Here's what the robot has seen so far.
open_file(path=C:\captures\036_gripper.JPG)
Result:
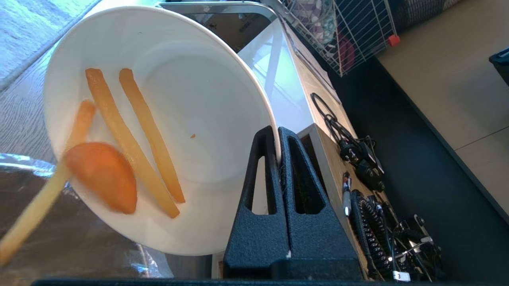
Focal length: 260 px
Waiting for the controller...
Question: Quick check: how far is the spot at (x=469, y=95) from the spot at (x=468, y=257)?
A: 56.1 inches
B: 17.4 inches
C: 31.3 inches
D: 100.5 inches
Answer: B

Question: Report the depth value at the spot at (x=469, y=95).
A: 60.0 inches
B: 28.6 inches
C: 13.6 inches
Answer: B

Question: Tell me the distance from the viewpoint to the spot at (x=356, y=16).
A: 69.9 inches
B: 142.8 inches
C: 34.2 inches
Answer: C

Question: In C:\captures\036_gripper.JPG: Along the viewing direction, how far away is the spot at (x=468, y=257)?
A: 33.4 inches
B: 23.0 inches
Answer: B

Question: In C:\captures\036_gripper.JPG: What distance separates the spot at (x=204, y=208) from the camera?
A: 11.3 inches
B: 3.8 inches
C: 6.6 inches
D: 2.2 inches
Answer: C

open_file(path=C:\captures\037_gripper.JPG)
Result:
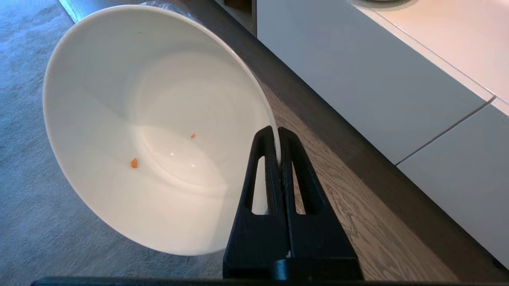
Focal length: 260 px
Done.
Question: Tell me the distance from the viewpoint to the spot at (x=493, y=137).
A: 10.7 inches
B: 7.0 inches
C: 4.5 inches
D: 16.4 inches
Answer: D

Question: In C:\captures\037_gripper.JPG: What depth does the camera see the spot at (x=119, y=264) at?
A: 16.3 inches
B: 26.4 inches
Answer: B

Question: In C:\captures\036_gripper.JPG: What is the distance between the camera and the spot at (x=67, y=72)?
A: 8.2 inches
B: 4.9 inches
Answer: B

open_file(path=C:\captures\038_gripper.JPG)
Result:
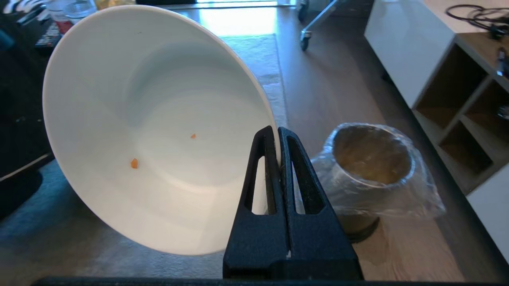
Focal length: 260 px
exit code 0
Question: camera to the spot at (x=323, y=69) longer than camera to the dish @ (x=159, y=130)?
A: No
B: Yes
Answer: B

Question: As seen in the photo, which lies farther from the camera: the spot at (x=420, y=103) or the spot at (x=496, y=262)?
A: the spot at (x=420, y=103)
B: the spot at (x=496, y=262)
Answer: A

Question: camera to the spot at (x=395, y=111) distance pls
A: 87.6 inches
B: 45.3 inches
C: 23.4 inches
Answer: B

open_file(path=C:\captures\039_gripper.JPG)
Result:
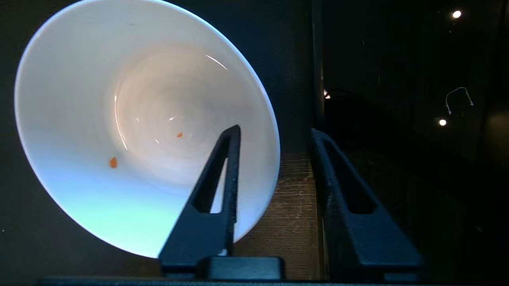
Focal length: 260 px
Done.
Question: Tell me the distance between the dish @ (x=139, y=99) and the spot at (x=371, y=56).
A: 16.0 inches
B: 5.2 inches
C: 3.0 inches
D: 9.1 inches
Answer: B

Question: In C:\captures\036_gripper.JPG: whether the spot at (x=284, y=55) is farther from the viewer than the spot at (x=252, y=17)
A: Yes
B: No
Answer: B

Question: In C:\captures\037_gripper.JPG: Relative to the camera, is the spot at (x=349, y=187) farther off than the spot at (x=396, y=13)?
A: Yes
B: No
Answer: A

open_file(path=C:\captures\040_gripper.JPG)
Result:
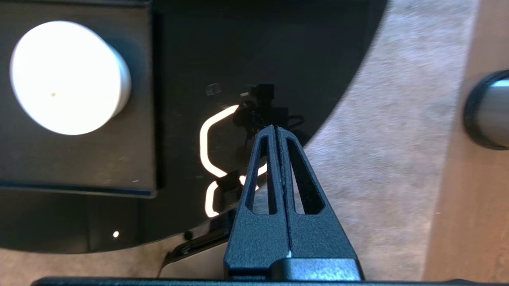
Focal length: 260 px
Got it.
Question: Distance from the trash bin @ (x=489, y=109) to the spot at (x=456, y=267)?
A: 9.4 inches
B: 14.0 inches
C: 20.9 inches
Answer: C

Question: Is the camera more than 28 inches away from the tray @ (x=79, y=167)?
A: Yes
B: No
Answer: B

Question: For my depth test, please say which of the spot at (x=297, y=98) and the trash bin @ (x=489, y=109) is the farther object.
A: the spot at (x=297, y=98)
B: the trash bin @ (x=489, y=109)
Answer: B

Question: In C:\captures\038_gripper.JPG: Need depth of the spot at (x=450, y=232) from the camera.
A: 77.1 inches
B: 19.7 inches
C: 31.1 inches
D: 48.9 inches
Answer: C

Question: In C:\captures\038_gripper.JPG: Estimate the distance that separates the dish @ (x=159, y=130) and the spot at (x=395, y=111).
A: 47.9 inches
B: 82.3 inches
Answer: A

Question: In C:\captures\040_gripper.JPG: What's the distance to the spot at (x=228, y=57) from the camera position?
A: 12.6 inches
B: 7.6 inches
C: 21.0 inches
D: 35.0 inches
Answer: A

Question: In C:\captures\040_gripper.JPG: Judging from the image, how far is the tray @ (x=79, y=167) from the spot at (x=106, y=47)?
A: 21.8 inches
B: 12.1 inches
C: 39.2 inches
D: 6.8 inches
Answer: D

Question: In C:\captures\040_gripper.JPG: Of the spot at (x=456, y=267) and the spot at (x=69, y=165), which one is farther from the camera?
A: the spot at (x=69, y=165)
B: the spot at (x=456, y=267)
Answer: B

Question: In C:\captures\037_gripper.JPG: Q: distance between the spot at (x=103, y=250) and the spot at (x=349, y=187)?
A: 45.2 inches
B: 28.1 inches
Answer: B

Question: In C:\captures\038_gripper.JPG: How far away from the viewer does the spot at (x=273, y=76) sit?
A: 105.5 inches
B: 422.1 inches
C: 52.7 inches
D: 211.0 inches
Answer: C

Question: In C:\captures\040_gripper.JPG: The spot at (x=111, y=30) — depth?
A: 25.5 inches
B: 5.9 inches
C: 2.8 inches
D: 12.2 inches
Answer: D

